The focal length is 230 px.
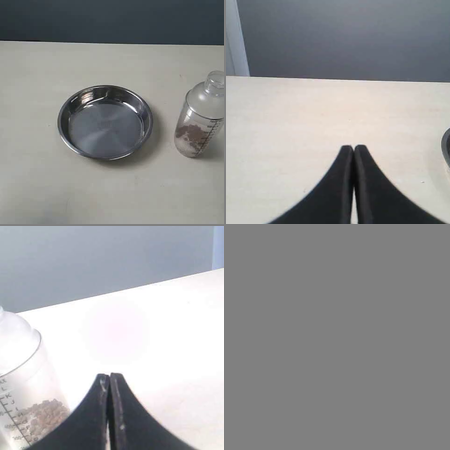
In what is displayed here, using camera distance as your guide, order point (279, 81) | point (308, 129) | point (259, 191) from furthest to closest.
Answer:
point (279, 81)
point (308, 129)
point (259, 191)

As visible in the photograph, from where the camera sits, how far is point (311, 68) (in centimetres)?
91.6

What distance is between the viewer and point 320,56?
0.885 m

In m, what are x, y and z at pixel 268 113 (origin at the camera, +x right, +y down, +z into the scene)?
(-0.158, 0.004, 0.539)

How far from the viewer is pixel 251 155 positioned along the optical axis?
0.419 m

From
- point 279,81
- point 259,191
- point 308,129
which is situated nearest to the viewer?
point 259,191

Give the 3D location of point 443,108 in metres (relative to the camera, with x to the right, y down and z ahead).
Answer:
(0.272, -0.010, 0.582)

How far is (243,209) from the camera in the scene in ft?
1.069

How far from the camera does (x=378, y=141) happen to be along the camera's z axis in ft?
1.501

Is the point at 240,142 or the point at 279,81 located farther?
the point at 279,81

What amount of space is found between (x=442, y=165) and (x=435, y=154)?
29mm

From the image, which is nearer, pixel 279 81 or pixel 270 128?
pixel 270 128

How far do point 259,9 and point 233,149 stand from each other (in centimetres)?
55.3

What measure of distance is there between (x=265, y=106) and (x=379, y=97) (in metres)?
0.297

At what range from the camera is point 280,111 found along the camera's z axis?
55.1 cm

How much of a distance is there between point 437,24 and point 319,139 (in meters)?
0.653

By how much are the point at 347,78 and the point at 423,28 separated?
34.5 cm

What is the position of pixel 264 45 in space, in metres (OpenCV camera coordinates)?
(-0.270, -0.246, 0.859)

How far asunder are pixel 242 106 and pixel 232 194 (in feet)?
0.889

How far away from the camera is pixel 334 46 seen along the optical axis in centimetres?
86.2

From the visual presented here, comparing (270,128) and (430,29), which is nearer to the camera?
(270,128)

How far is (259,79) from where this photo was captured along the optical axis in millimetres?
710

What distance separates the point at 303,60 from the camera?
894 millimetres
